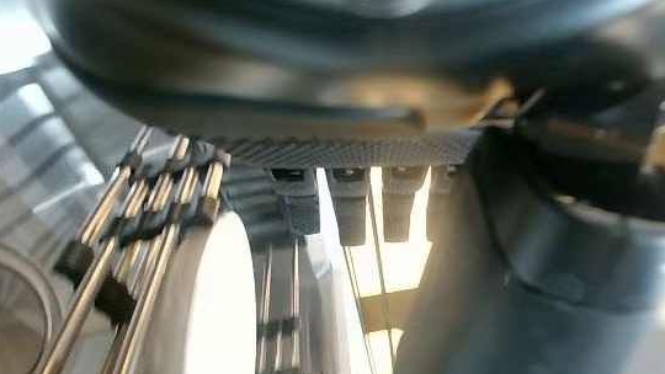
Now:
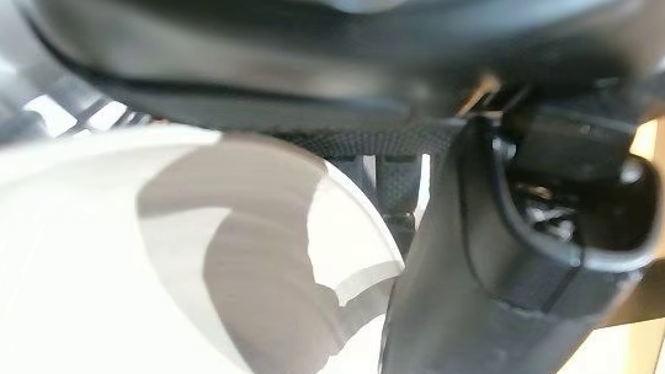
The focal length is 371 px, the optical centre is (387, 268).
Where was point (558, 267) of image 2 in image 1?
on the gripper
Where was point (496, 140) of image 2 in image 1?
moved
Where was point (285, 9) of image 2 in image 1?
on the gripper
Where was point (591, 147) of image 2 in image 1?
on the gripper
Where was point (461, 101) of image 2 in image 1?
on the gripper
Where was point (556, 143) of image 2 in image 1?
on the gripper
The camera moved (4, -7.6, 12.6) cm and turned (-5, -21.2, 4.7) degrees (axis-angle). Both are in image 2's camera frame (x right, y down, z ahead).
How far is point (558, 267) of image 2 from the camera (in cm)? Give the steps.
In image 1: it moves with the camera, so can't triangulate
Depth by eye ≈ 4.9 cm
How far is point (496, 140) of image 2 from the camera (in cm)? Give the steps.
In image 1: it moved, so can't triangulate
Depth by eye ≈ 5.3 cm
